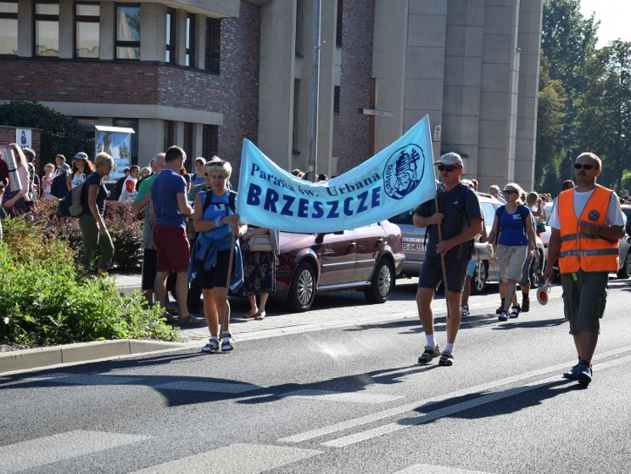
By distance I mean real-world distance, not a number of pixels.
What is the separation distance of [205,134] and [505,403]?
90.9 ft

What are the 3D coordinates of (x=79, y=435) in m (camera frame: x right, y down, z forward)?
(-1.47, 1.23, 7.14)

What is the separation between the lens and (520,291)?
2128cm

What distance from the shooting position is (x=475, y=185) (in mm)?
22517

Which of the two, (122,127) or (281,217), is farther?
(122,127)

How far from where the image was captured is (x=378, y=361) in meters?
11.1

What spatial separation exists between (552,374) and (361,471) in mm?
4452

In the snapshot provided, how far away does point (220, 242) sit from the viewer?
11120mm

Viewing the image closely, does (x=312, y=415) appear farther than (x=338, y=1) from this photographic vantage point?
No

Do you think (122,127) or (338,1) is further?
(338,1)

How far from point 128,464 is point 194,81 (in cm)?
2852

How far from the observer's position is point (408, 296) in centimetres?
1905

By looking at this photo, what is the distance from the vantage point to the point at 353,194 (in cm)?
1178

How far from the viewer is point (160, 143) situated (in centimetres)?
3264

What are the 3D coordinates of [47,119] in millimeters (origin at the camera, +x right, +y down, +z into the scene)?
(-7109, -3121, 30435)

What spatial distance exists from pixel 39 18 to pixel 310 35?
10144 millimetres

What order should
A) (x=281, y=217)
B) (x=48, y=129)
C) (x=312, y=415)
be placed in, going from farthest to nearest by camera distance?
(x=48, y=129), (x=281, y=217), (x=312, y=415)

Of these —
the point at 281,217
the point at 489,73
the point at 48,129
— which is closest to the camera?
the point at 281,217

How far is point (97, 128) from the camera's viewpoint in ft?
96.2

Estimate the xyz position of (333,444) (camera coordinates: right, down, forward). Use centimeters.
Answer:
(11, 127, 702)

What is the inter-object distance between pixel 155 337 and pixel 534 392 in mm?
4266

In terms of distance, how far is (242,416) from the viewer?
7.88 meters

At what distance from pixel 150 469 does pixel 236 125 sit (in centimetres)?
3080
